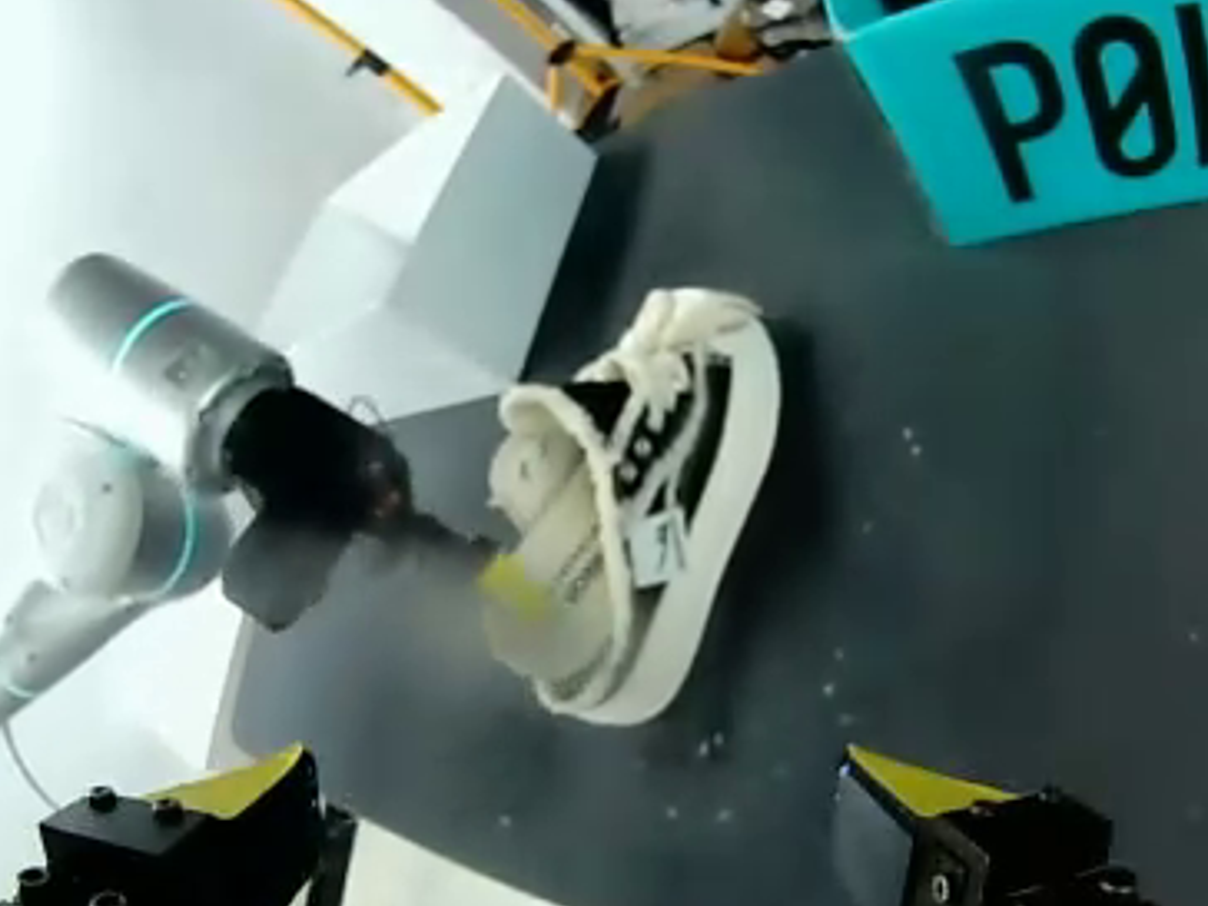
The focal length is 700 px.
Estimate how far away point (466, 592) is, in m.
0.52
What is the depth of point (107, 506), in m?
0.34
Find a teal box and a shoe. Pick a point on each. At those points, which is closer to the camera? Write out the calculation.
Teal box: pixel (993, 97), depth ≈ 24.4 cm
Shoe: pixel (625, 476), depth ≈ 33.5 cm
Depths: 24.4 < 33.5
Closer: teal box
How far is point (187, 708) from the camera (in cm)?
125.6
